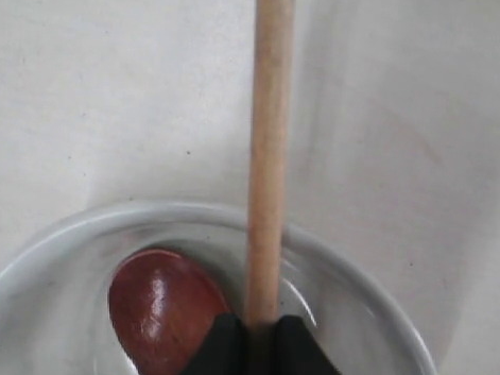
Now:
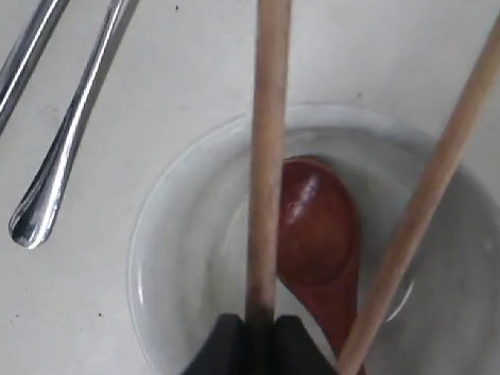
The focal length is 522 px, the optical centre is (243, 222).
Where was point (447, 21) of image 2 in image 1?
[249, 47]
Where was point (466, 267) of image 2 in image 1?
[362, 323]
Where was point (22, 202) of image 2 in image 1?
out of view
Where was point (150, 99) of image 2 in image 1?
out of view
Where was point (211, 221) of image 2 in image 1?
[68, 356]
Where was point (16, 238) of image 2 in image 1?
out of view
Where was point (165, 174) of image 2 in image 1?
out of view
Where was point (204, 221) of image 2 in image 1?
[57, 361]
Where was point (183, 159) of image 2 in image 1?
out of view
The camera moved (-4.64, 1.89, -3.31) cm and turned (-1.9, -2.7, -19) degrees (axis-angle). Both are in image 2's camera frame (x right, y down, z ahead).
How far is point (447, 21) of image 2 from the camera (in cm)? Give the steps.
Same point in image 1: (249, 47)
Lens distortion: small
Without the rotation = (249, 47) rotated by (1.9, 2.7, 19) degrees = (334, 43)
Parallax in x = 334 - 447 = -113 px
Pixels from centre = 334 - 243 = 91 px
Depth = (focal length * move right - pixels from centre * move ahead) / parallax = (522 * (-4.64) - 91 * (-3.31)) / (-113) = (-2422.08 - (-301.21)) / (-113) = -2120.87 / (-113) = 18.8 cm
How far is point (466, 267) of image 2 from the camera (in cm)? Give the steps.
Same point in image 1: (362, 323)
Lens distortion: small
Without the rotation = (362, 323) rotated by (1.9, 2.7, 19) degrees = (350, 344)
Parallax in x = 350 - 466 = -116 px
Pixels from centre = 350 - 243 = 107 px
Depth = (focal length * move right - pixels from centre * move ahead) / parallax = (522 * (-4.64) - 107 * (-3.31)) / (-116) = (-2422.08 - (-354.17)) / (-116) = -2067.91 / (-116) = 17.8 cm
